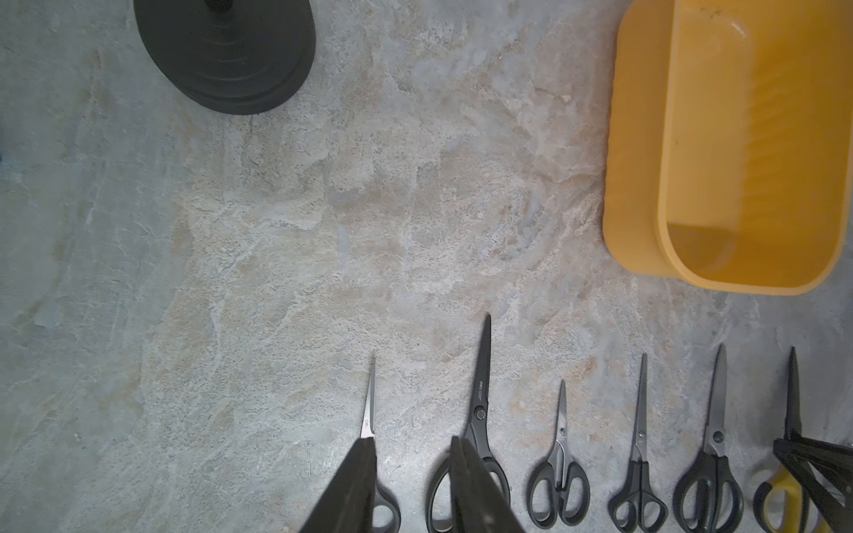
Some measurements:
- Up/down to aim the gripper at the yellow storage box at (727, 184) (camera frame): Up.
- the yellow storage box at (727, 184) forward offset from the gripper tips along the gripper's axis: 0.218m.
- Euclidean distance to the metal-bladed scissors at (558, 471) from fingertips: 0.230m.
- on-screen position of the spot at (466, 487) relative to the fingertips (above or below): Below.
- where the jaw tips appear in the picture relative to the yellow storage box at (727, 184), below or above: Below.
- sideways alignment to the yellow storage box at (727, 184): Right: 0.286m.
